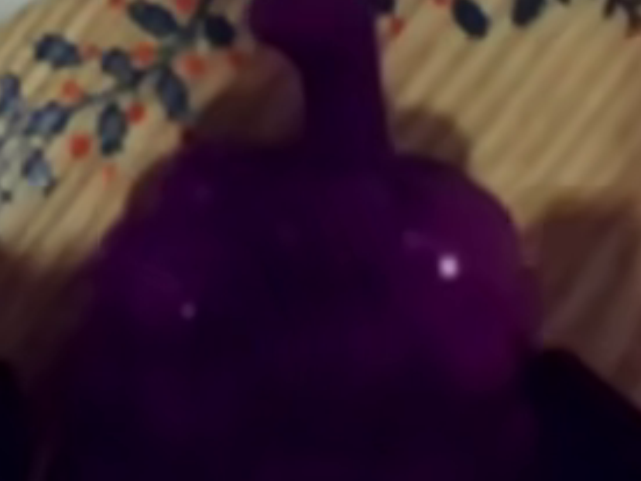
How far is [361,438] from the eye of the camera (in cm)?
11.3

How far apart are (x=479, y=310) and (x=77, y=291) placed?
0.067m

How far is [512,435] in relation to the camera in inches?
4.68

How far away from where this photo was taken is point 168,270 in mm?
110

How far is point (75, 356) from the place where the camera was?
0.118m

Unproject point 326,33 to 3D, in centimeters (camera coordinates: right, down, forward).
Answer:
(0.1, -2.6, 11.0)

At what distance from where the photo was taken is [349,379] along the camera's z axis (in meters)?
0.112

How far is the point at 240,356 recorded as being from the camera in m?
0.110

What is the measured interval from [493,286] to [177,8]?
2.61 inches

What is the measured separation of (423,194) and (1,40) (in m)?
0.072

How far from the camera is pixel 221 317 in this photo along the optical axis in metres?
0.110

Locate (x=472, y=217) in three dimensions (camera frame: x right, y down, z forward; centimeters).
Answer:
(1.9, -0.3, 11.5)

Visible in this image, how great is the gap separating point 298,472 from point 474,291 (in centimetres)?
3.2

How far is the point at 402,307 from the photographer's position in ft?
0.366

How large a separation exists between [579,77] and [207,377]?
0.282 feet

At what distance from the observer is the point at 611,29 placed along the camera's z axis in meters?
0.151

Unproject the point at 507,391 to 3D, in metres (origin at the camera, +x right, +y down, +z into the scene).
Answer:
(0.025, 0.020, 0.118)

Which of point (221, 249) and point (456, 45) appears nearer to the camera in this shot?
point (221, 249)

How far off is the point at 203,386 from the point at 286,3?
4.9 cm

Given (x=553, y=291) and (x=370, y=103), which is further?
(x=553, y=291)
